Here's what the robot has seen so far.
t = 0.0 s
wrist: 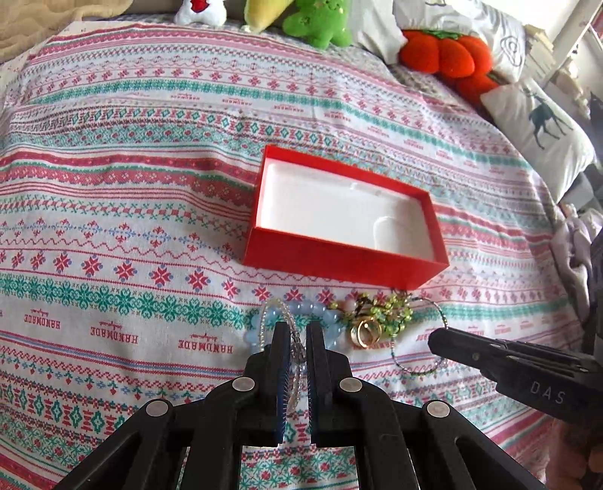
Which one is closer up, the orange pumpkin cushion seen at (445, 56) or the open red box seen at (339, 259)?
the open red box
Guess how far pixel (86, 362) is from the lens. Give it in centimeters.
14.4 cm
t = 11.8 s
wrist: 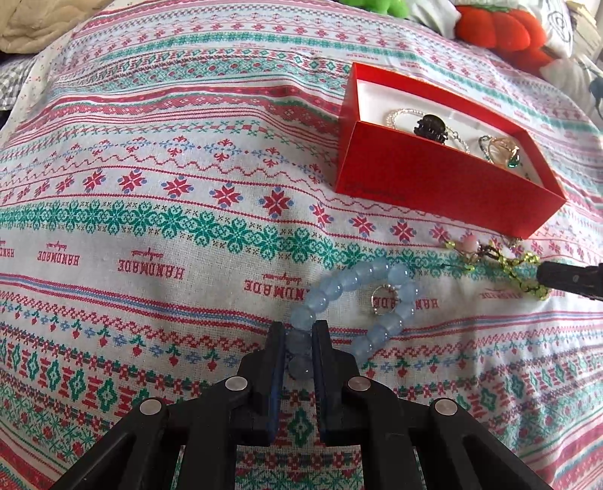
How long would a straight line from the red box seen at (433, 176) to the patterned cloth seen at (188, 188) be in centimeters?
14.5 cm
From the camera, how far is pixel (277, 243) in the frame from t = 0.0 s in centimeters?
20.3 cm
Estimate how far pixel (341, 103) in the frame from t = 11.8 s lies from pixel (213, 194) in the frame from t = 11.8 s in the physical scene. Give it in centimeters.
16.0 cm
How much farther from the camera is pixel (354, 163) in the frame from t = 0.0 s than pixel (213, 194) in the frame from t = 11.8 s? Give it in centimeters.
17.8 cm
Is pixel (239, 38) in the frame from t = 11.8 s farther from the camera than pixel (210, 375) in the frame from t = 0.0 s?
yes
